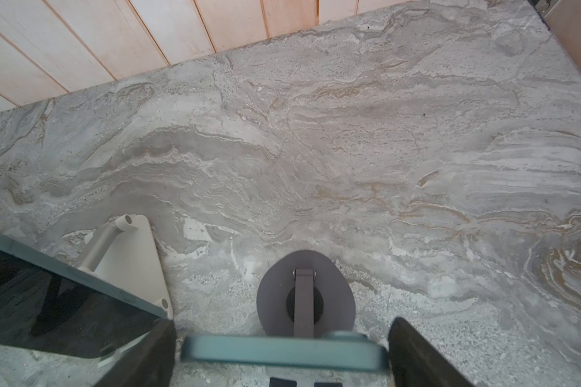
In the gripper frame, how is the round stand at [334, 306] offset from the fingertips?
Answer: Right: 4.9 centimetres, down: 9.8 centimetres, forward: 9.1 centimetres
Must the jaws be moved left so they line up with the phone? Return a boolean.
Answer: True
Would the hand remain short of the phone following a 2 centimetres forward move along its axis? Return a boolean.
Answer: True
